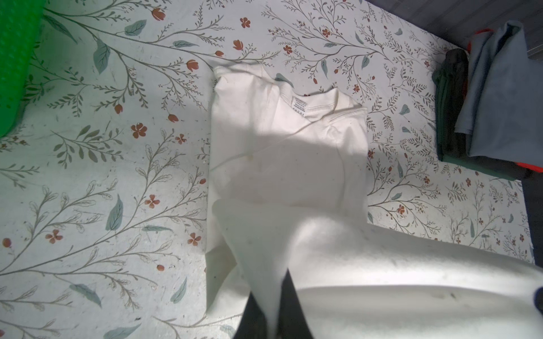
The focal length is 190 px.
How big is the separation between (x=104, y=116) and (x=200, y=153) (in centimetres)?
10.9

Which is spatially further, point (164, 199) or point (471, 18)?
point (471, 18)

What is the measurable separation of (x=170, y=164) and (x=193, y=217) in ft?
0.213

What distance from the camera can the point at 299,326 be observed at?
0.061m

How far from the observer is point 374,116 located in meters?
0.348

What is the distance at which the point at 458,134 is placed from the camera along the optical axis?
1.193 feet

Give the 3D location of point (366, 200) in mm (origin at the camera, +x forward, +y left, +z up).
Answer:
(314, -157, -48)

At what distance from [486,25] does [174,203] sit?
0.744m

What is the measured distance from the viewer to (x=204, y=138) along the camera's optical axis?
0.804ft

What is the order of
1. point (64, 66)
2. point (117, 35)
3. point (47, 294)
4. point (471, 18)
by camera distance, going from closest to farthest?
point (47, 294) → point (64, 66) → point (117, 35) → point (471, 18)

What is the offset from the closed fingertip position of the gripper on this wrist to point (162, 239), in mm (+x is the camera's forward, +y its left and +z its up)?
(120, 122, -23)

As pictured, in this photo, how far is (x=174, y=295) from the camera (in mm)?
210

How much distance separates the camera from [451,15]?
1.409 ft

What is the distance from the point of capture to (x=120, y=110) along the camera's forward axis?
220mm

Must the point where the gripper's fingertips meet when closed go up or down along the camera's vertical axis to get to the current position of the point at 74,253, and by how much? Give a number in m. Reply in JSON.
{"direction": "down", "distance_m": 0.027}

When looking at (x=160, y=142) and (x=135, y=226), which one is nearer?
(x=135, y=226)

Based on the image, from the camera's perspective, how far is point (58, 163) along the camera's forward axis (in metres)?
0.195

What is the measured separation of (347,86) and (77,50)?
14.77 inches

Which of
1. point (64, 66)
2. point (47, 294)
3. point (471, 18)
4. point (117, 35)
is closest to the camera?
point (47, 294)

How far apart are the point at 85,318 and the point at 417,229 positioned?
0.469 meters

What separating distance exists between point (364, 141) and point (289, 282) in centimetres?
29.1

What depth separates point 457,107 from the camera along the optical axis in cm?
37.5

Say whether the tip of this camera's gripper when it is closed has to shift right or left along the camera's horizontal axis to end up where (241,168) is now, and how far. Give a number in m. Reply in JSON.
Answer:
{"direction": "left", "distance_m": 0.039}

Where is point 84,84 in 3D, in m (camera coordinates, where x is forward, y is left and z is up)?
(0.212, 0.208, 0.089)

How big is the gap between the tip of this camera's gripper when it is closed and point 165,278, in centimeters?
17.5

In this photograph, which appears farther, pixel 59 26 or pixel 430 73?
pixel 430 73

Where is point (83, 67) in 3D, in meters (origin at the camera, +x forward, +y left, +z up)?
(0.214, 0.212, 0.108)
